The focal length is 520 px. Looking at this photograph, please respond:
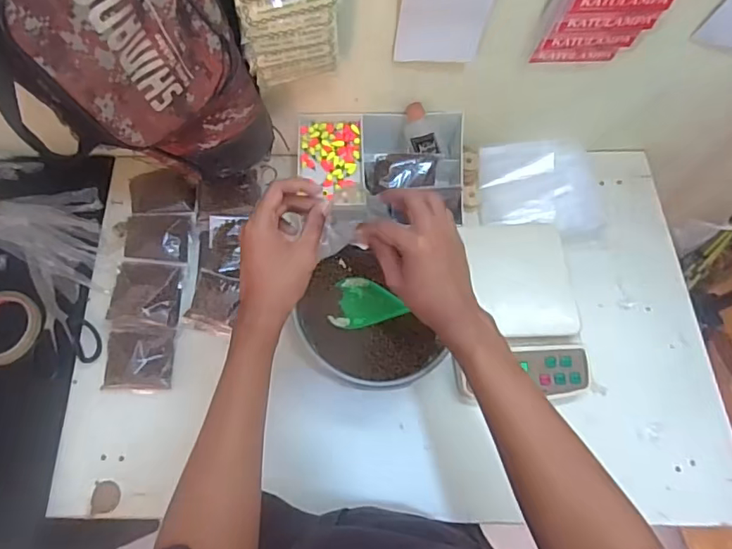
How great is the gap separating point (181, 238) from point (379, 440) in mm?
372

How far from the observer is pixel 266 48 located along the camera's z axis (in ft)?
1.636

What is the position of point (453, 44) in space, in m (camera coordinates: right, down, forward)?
(0.097, -0.262, 0.578)

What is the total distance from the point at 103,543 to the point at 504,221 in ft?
2.125

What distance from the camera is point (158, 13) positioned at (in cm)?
38.0

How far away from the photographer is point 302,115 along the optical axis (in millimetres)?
700

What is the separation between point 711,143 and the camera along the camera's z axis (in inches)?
33.10

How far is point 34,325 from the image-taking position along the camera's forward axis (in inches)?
26.09

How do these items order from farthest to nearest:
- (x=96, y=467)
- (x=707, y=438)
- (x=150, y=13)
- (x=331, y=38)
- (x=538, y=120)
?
(x=538, y=120)
(x=707, y=438)
(x=96, y=467)
(x=331, y=38)
(x=150, y=13)

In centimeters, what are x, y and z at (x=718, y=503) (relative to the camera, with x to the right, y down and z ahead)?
(39.2, 25.3, 67.8)

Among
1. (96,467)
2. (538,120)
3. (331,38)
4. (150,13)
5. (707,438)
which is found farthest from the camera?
(538,120)

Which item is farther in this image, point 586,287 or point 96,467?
point 586,287

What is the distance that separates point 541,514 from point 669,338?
0.418 meters

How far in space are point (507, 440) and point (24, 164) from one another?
0.762 meters

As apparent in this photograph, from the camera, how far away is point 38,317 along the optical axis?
2.191ft

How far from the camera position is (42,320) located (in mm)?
669

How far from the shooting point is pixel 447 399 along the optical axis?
68.1cm

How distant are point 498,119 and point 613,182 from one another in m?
0.187

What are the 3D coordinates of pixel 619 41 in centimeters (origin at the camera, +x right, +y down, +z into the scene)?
(27.7, -26.1, 58.9)

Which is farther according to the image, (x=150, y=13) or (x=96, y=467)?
(x=96, y=467)

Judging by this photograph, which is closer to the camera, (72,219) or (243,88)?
(243,88)

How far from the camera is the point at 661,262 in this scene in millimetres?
765

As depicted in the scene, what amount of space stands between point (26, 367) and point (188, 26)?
50.5 cm
